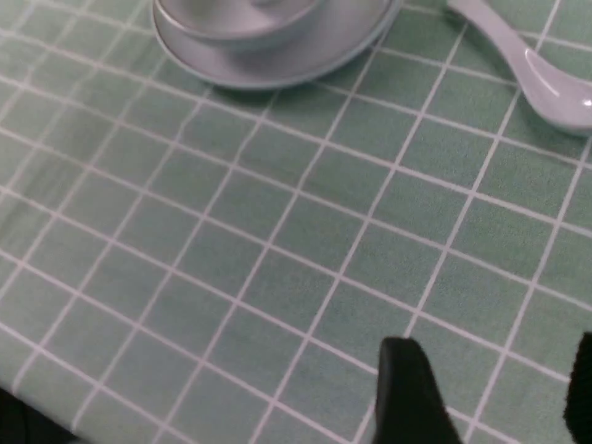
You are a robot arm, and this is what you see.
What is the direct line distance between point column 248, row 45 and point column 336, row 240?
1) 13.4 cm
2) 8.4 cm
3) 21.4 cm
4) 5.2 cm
1)
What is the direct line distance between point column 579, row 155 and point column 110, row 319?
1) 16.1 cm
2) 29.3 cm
2)
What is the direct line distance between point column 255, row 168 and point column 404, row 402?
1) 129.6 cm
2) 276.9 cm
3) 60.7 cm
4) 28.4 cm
4)
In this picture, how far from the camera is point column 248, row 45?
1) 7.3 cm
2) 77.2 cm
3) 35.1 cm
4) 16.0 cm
3)
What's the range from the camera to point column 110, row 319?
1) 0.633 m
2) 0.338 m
2)
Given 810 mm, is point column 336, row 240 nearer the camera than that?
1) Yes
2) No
1)
